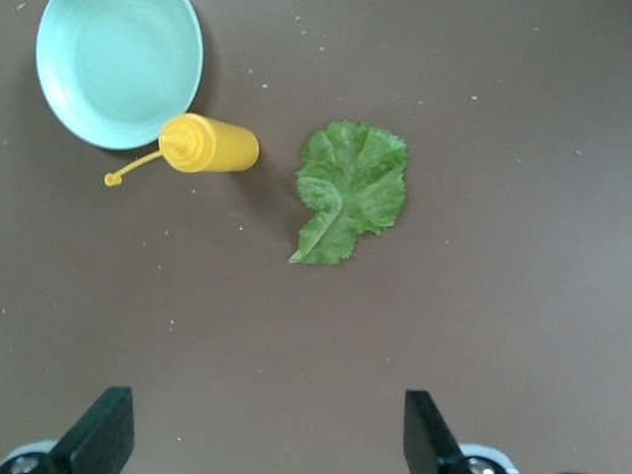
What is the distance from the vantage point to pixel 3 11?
0.535 metres

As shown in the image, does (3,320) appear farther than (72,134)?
Yes

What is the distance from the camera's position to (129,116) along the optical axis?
521 millimetres

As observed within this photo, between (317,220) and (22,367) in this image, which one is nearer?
(317,220)

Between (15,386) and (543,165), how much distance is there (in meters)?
0.699

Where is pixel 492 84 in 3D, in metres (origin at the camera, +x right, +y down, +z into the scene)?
(0.174, -0.150, 0.460)

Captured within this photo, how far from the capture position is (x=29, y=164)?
0.559 meters

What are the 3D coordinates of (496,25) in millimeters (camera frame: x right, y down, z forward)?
(175, -205, 451)

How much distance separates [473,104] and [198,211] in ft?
1.039

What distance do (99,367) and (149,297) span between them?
4.80 inches

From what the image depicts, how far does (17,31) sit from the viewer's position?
0.536 meters

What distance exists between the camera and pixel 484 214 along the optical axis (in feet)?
1.571

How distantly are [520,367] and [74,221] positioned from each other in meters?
0.539

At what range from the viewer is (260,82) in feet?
1.631

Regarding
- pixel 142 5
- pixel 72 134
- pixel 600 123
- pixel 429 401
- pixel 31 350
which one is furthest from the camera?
pixel 31 350

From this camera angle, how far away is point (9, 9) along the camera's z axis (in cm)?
53.4

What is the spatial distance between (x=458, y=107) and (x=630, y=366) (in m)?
0.314

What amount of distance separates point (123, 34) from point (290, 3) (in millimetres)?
192

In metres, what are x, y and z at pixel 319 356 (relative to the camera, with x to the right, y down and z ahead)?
(0.004, 0.136, 0.531)

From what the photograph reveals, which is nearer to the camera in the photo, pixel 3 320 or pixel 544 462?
pixel 544 462

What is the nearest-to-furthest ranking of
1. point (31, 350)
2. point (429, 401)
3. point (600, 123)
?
point (429, 401)
point (600, 123)
point (31, 350)

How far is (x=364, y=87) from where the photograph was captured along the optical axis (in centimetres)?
48.0

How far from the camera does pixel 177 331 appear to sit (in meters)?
0.557
